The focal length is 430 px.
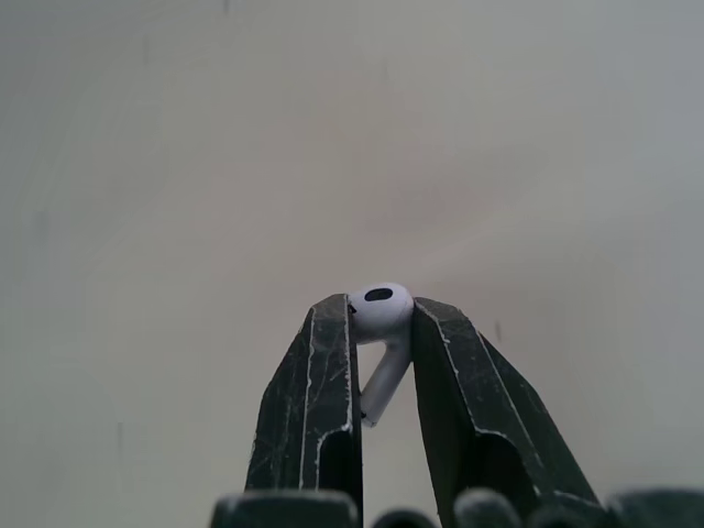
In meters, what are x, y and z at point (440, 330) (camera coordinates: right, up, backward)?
(0.016, -0.012, -0.079)

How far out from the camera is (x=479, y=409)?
0.204 ft

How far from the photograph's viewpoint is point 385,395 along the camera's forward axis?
10.0 cm

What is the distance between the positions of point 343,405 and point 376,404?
41mm

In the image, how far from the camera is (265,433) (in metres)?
0.061

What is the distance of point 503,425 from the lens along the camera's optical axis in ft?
0.198

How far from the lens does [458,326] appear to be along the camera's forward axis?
0.080 metres

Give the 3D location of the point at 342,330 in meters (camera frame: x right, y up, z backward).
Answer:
(-0.002, -0.011, -0.075)

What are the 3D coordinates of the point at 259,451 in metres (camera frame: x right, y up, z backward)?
(-0.013, -0.026, -0.059)

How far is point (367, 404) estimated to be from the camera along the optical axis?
0.323 ft

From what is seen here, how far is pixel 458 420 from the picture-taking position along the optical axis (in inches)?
2.50

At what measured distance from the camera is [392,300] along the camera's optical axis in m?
0.093

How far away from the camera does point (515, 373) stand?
70 mm

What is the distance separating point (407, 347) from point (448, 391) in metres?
0.028
